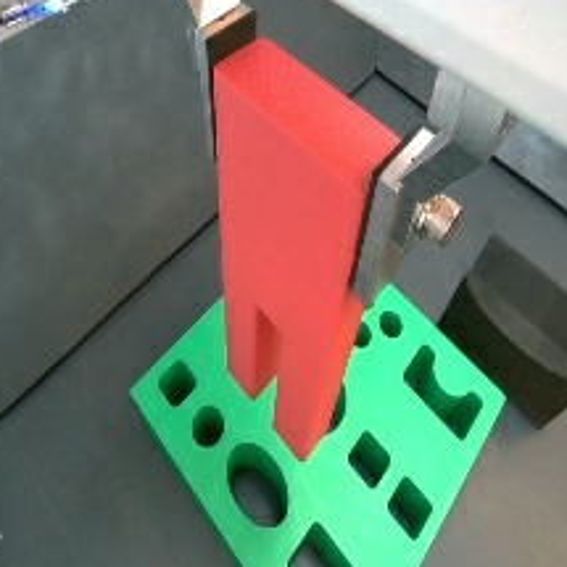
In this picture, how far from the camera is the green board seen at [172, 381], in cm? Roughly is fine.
about 37 cm
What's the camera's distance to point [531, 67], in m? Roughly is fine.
about 0.07 m
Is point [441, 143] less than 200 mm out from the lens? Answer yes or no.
yes
